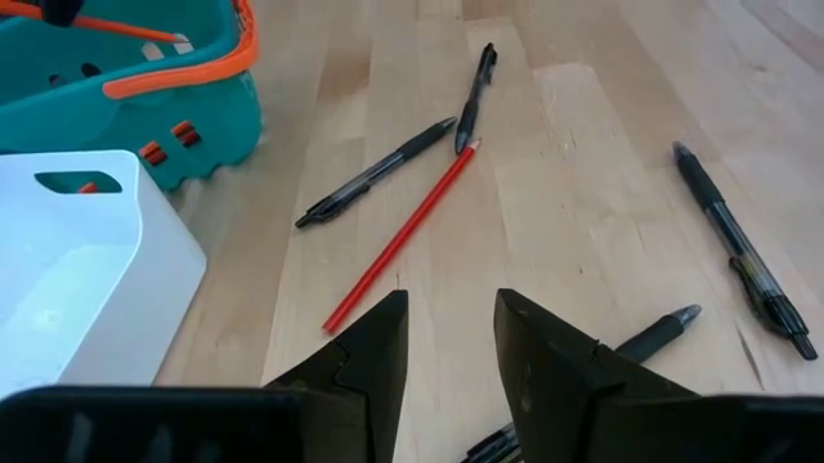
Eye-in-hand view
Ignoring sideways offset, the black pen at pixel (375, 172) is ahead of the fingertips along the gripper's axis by 19.7 cm.
